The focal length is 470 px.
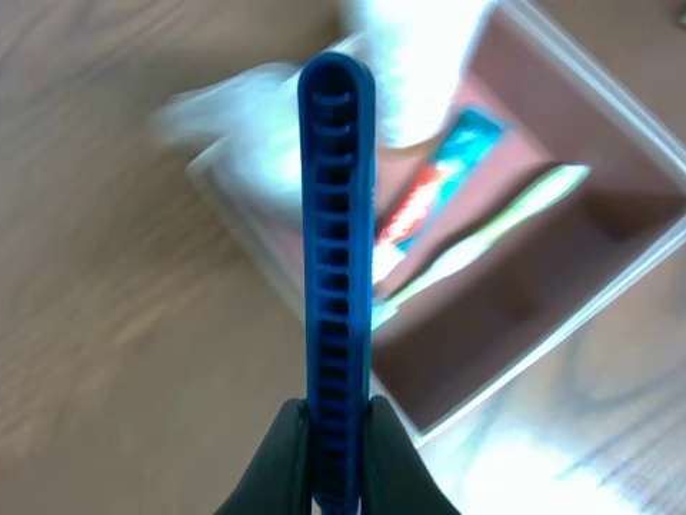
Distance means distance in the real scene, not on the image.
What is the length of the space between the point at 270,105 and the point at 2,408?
0.317 metres

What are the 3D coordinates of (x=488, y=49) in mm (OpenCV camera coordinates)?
(91, -130, 294)

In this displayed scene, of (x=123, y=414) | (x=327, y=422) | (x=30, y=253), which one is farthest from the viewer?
(x=30, y=253)

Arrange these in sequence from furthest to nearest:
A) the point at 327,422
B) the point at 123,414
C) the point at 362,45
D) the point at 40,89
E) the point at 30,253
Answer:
1. the point at 40,89
2. the point at 30,253
3. the point at 123,414
4. the point at 362,45
5. the point at 327,422

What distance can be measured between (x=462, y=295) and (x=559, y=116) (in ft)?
0.414

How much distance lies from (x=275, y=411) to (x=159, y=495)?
0.099m

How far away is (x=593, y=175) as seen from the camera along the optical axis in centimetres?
29.4

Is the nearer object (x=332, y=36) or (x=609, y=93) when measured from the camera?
(x=609, y=93)

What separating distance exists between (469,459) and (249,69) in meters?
0.326

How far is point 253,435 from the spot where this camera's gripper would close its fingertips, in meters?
0.243

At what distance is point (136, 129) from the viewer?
36.2cm

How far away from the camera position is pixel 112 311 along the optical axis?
1.107 ft

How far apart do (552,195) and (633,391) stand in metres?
0.136

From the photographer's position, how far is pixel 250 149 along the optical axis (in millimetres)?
201

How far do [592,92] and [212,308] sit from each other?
27.0 cm

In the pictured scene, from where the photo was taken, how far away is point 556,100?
27.4 cm

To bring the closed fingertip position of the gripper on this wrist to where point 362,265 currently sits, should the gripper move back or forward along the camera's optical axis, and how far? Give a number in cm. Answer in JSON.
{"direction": "back", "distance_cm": 1.8}

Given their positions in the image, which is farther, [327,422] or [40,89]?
[40,89]

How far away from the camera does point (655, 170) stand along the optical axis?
245 millimetres

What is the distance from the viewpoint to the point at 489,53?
11.60 inches

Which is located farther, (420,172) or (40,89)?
(40,89)

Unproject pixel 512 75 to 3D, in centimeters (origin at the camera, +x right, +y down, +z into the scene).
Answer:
(10.5, -11.4, 29.2)

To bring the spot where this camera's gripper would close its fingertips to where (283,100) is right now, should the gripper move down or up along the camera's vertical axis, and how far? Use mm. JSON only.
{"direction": "up", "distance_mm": 98}

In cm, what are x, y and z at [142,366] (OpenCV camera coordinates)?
(-14.5, 7.9, 32.8)

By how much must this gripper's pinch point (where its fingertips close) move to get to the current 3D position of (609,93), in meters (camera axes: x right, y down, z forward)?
(0.142, -0.118, 0.147)

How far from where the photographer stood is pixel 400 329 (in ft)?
1.050

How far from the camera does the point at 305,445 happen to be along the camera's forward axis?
7.6cm
